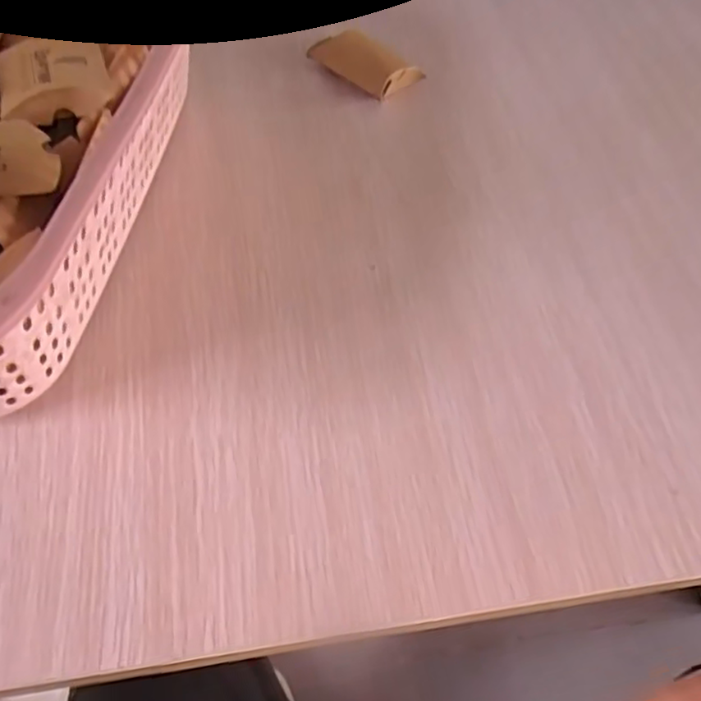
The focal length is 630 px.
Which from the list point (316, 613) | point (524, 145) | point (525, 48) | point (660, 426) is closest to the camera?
point (316, 613)

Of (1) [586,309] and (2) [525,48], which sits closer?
(1) [586,309]

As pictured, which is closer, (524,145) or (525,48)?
(524,145)

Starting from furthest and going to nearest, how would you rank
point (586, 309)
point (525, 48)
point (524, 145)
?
point (525, 48), point (524, 145), point (586, 309)

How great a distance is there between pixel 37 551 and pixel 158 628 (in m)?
0.07

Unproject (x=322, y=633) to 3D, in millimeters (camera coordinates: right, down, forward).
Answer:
(-12, 122, 270)

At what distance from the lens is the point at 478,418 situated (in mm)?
332

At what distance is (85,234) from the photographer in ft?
0.96

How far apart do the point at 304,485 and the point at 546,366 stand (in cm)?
15.0

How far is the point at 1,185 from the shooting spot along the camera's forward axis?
0.28 metres

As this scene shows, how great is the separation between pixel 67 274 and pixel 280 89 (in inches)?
10.02

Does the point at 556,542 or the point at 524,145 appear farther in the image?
the point at 524,145

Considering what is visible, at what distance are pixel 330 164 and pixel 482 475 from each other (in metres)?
0.23

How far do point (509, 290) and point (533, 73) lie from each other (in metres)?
0.23

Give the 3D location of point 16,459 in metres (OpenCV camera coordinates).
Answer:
(-0.162, 0.053, 0.305)

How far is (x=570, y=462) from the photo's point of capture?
32.1cm

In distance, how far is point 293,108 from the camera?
0.46 metres

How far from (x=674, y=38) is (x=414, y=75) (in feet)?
0.80

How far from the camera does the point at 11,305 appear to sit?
220 mm

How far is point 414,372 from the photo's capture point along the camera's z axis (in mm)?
343

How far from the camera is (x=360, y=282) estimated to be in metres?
0.38

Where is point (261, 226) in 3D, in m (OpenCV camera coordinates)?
(-0.056, -0.077, 0.392)

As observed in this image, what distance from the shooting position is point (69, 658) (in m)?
0.26
